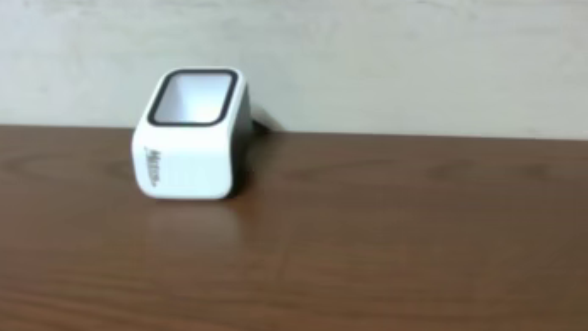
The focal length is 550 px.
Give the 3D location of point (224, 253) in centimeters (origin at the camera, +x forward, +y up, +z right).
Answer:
(43.1, -6.9, -5.2)

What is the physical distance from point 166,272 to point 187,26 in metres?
0.30

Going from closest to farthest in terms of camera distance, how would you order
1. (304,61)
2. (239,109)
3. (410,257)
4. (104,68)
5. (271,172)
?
(410,257), (239,109), (271,172), (304,61), (104,68)

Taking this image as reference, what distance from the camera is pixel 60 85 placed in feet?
2.23

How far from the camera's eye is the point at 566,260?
14.92 inches

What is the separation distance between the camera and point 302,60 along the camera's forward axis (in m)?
0.60

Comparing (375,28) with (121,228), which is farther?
(375,28)

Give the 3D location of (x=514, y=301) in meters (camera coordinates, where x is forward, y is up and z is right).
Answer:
(0.347, -0.091, 0.148)

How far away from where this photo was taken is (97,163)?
59.5 centimetres

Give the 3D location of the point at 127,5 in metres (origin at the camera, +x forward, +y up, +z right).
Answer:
(0.619, 0.164, -0.170)

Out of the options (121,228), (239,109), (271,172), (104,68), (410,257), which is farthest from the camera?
(104,68)

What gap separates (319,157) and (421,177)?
0.11m

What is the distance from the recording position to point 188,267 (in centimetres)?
41.9

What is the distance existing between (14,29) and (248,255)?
16.43 inches

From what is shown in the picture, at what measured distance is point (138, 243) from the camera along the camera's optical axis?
454mm

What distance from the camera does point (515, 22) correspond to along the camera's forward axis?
0.53 meters

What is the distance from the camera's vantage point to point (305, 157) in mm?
575

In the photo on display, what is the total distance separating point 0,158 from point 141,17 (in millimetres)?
210

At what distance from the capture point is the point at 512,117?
0.57 meters

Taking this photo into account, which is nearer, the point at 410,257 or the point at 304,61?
the point at 410,257

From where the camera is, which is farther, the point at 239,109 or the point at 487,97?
the point at 487,97

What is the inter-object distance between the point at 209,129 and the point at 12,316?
8.02 inches

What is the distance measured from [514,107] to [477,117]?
0.04 metres
